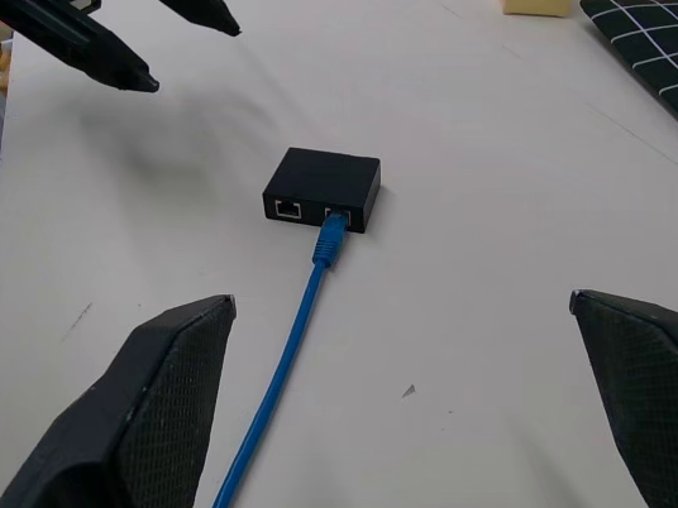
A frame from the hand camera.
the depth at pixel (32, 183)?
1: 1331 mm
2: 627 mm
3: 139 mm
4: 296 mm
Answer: 4: 296 mm
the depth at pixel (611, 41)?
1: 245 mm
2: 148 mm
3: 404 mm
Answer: 3: 404 mm
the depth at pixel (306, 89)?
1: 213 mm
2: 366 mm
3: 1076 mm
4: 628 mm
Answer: 2: 366 mm
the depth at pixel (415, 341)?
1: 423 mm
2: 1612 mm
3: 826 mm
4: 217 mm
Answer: 4: 217 mm
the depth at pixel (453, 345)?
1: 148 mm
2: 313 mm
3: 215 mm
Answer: 3: 215 mm
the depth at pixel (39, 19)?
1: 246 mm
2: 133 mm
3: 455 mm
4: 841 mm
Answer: 1: 246 mm
